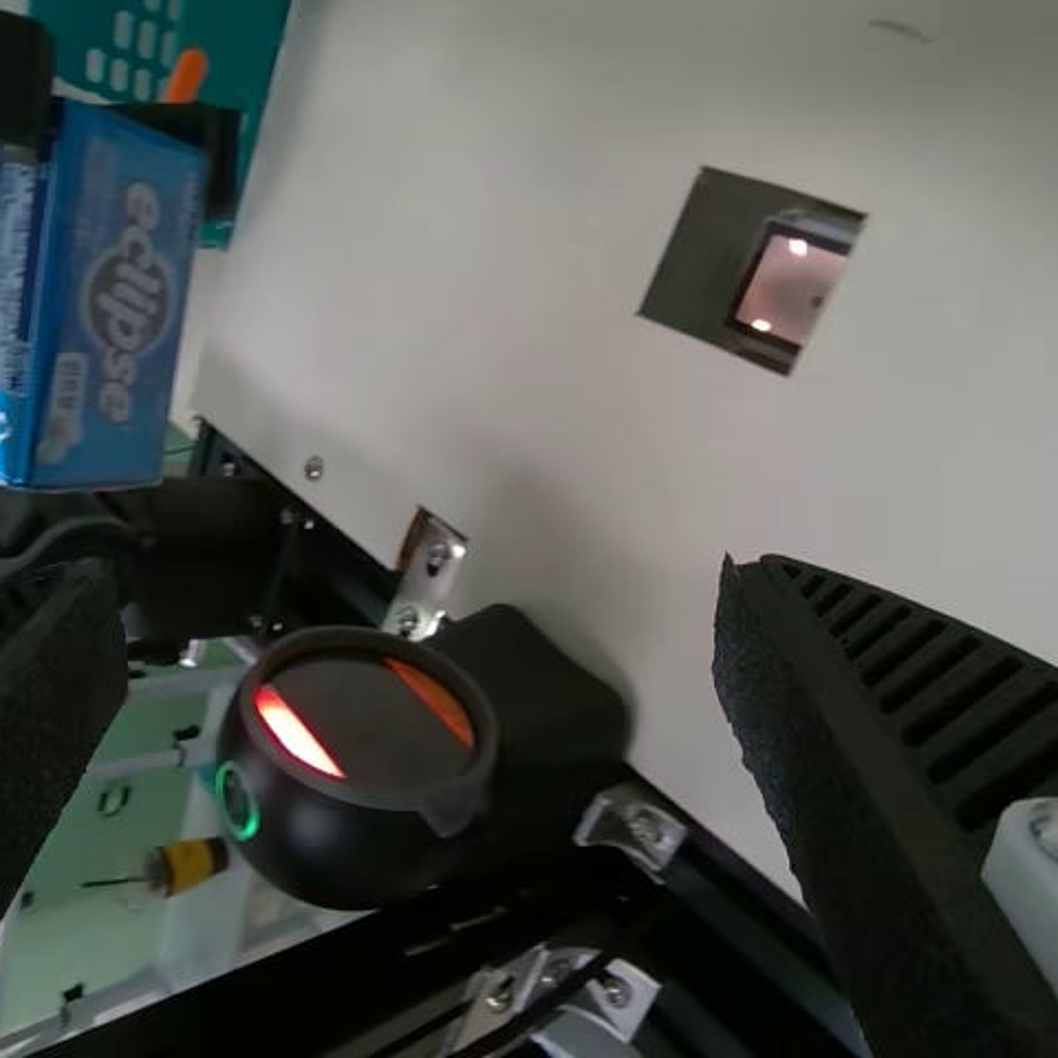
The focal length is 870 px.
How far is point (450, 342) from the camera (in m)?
0.419
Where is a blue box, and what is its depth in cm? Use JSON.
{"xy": [95, 221], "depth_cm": 16.9}
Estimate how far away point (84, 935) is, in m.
1.426
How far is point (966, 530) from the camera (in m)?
0.271
